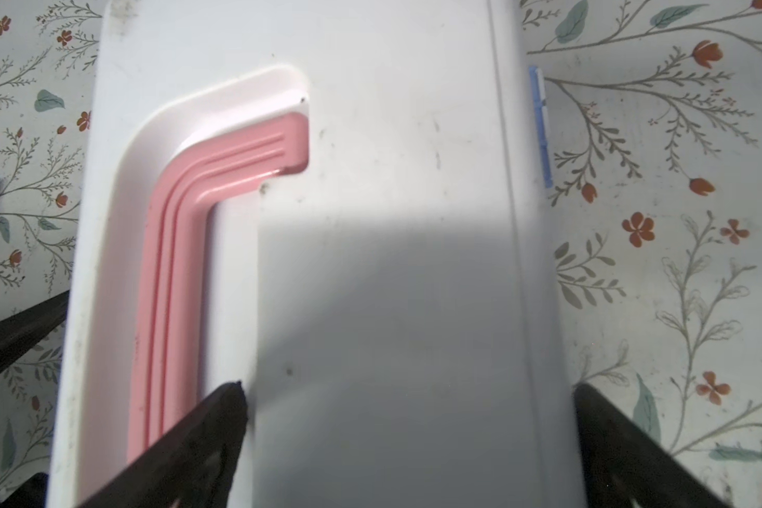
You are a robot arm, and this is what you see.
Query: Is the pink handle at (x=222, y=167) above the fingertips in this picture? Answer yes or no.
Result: Yes.
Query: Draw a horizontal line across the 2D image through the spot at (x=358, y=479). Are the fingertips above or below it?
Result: The fingertips appear above the spot at (x=358, y=479) in the 2D image.
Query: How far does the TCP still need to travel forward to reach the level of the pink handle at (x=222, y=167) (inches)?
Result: 1.4in more.
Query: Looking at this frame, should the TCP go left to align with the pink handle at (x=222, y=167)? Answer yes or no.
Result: Yes
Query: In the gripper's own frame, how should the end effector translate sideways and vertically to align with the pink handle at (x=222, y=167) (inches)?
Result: The gripper should go 2.1in to the left and 2.0in up.
